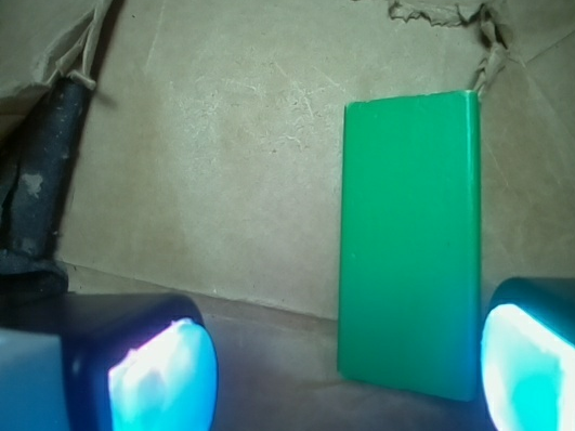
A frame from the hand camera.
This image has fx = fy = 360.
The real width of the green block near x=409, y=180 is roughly 0.029 meters.
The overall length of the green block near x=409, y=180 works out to 0.064 meters.
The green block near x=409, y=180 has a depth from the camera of 0.077 meters.
